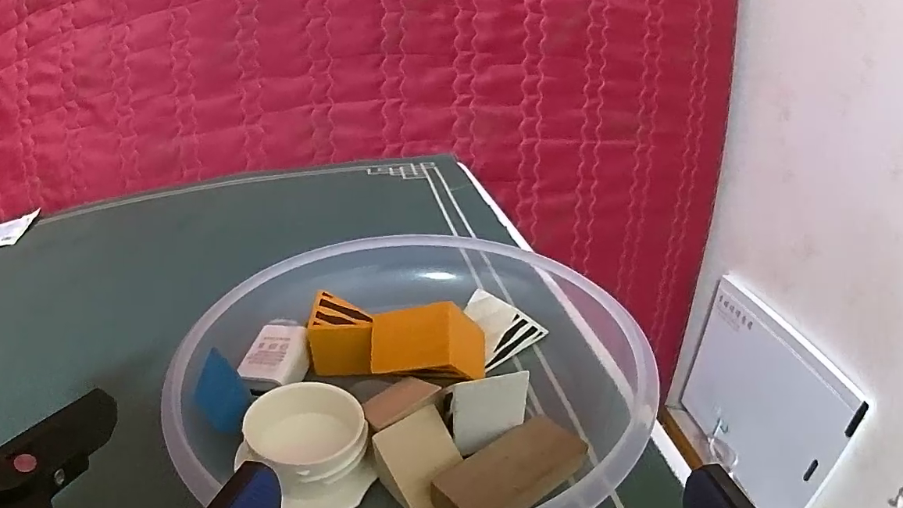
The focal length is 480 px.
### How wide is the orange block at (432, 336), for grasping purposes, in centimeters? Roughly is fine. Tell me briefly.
Measured across, the orange block at (432, 336) comes to 3 centimeters.

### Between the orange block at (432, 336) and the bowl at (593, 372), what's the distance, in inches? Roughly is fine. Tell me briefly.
distance from the orange block at (432, 336) to the bowl at (593, 372) is roughly 4 inches

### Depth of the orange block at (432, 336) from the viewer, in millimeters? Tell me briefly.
The z-distance from the camera to the orange block at (432, 336) is 212 millimeters.

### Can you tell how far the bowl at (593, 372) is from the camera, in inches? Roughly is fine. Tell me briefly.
Along the camera's viewing axis, the bowl at (593, 372) is 10 inches out.

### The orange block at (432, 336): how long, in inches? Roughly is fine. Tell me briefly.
The object referred to as the orange block at (432, 336) is roughly 2 inches long.

